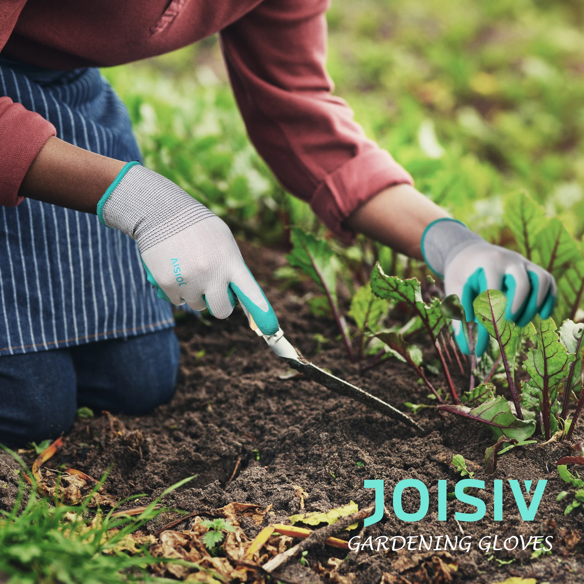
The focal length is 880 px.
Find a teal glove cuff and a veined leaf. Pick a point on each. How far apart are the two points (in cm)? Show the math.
Teal glove cuff: pixel (111, 189), depth ≈ 97.0 cm
Veined leaf: pixel (500, 332), depth ≈ 98.0 cm
Difference in the image plane ≈ 46.1 cm
Depth difference = 98.0 - 97.0 = 1.0 cm
Total distance = √(difference in the image plane² + depth difference²) = √(46.1² + 1.0²) = 46.1 cm
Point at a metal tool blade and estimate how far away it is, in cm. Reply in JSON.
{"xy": [326, 376], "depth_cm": 99.5}
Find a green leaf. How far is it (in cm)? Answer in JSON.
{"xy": [545, 370], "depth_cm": 94.0}
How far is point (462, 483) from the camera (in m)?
0.928
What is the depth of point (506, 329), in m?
0.975
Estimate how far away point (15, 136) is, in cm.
94.3
